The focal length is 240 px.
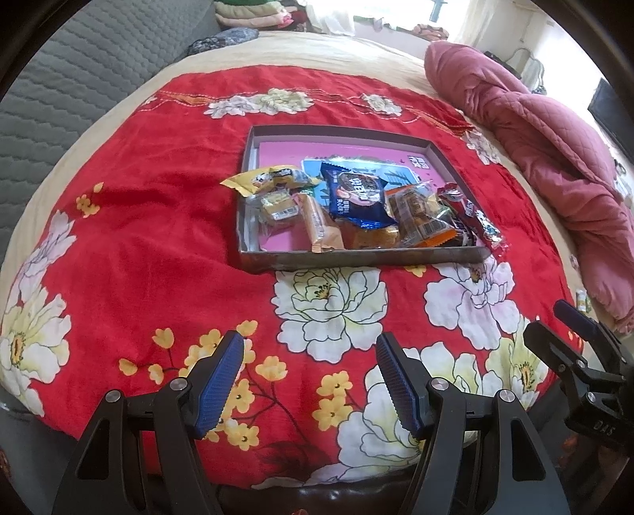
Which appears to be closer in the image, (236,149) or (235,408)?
(235,408)

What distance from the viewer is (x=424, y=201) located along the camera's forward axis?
8.93 inches

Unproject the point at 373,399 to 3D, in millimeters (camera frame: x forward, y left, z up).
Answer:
(169, -48, -100)

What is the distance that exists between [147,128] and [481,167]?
66.2 centimetres

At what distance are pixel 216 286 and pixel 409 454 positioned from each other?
21.8 cm

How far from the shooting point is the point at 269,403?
0.509 ft

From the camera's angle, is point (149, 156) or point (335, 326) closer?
point (335, 326)

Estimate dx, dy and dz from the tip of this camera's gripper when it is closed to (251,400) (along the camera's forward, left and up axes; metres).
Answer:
(0.023, 0.043, -0.057)

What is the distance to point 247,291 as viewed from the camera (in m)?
0.199

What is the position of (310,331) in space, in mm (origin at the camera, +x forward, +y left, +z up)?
(197, 2, -49)

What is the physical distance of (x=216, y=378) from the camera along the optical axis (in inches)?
3.17

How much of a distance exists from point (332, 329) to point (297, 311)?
1.30 inches

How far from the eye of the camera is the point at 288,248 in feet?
0.754

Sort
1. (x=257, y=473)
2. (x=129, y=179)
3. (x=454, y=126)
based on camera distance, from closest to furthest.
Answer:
(x=257, y=473)
(x=129, y=179)
(x=454, y=126)

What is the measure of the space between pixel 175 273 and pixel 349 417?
0.186 m

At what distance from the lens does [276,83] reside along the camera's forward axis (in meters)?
0.434

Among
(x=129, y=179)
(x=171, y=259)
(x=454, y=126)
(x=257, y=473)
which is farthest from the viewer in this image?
(x=454, y=126)

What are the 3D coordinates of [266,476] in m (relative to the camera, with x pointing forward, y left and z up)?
(0.132, 0.034, -0.152)

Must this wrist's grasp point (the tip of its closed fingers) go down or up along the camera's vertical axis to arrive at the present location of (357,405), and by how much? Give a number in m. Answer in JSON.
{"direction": "down", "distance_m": 0.067}

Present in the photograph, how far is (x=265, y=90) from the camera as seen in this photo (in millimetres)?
414

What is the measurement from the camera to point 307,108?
0.382 m

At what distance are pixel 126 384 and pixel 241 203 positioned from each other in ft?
0.645

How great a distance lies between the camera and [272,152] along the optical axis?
1.016 ft

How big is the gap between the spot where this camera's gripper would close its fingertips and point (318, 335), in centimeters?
6.8

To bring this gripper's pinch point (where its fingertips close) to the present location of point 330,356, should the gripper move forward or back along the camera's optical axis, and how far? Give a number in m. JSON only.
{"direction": "forward", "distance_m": 0.056}

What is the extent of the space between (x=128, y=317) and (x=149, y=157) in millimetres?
237
